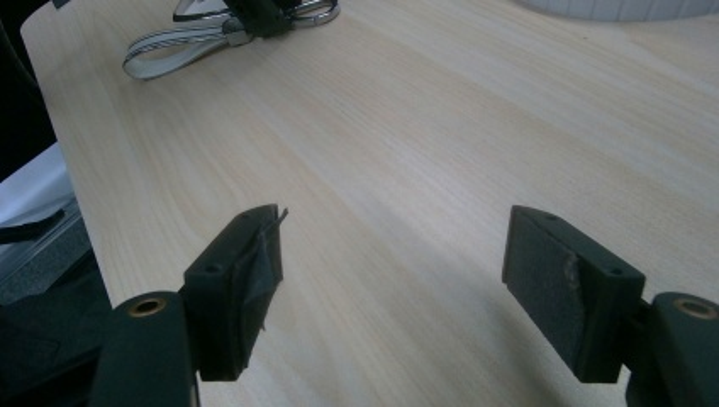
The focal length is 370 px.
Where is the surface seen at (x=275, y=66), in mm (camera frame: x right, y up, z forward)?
(-50, 81, 219)

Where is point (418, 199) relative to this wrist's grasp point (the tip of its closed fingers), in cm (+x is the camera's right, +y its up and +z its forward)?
(1.6, 0.8, 4.0)

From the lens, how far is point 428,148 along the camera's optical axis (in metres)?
0.162

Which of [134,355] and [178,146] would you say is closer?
[134,355]

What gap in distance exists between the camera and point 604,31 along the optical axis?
0.533ft

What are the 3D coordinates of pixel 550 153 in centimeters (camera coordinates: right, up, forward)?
(7.5, 2.0, 14.4)

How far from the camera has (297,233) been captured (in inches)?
6.36

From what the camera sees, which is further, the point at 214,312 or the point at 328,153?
the point at 328,153

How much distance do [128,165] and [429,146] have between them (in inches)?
7.00

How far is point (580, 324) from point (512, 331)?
5.3 centimetres

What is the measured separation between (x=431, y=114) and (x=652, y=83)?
0.087m

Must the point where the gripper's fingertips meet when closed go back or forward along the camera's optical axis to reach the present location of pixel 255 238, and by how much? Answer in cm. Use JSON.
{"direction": "back", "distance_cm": 3.1}

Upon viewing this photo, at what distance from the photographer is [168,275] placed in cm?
17.2

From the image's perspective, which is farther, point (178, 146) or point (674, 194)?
point (178, 146)

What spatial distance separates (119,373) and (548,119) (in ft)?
0.528

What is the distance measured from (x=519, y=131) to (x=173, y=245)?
0.548ft

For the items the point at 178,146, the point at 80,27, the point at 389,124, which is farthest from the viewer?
the point at 80,27

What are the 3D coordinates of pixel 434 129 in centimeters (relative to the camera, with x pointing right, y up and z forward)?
(3.4, 3.3, 16.5)

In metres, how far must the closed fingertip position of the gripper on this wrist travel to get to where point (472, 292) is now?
0.043

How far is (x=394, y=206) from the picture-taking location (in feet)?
0.504

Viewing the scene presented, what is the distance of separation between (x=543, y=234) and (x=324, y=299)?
0.290 ft

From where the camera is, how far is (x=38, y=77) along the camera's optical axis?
0.309 metres

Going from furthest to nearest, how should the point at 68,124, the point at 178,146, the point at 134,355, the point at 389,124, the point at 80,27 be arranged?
the point at 80,27 > the point at 68,124 > the point at 178,146 > the point at 389,124 > the point at 134,355

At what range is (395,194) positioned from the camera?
15.6cm

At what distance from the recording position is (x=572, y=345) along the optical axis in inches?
2.93

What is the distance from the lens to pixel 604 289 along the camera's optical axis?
66 millimetres

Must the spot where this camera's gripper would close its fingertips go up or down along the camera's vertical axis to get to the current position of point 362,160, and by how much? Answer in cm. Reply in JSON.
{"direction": "up", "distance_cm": 2.6}
